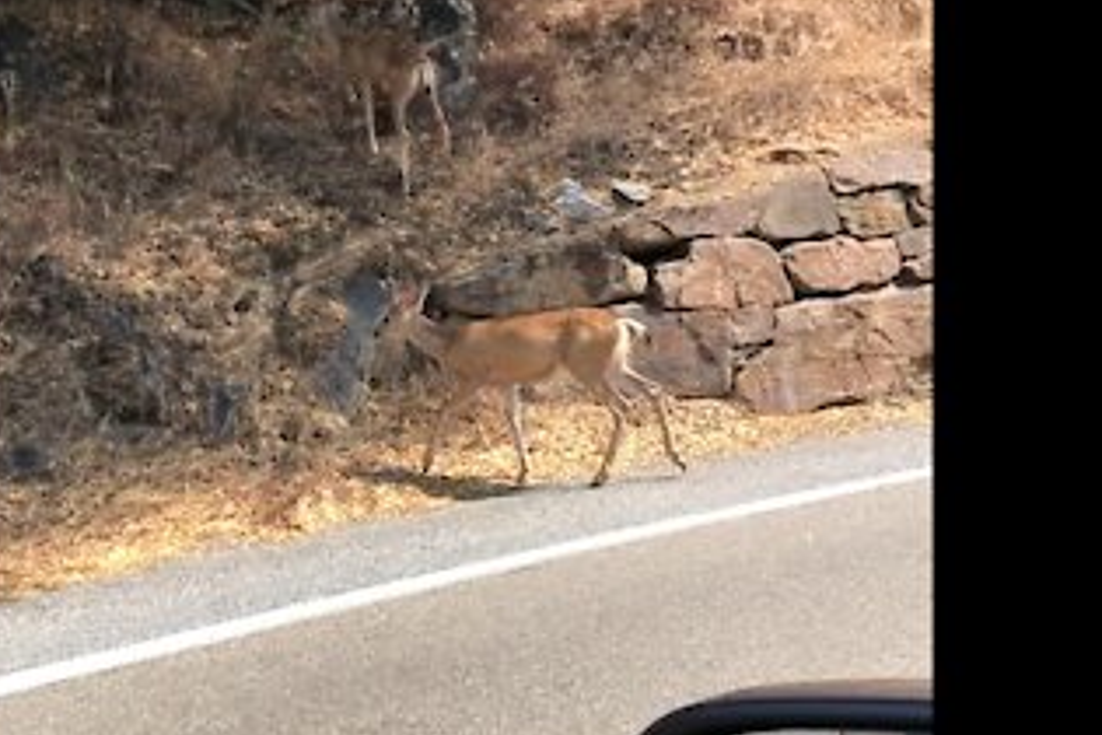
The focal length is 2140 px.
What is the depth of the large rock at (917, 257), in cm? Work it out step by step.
Opposite edges: (914, 227), (918, 283)
Actual size ~ 31.1 cm
Apparent size = sqrt((918 - 914)**2 + (283 - 227)**2) = 56 px
Distance from the camera = focal length * actual size / apparent size = 2140 * 31.1 / 56 = 1188.5 cm
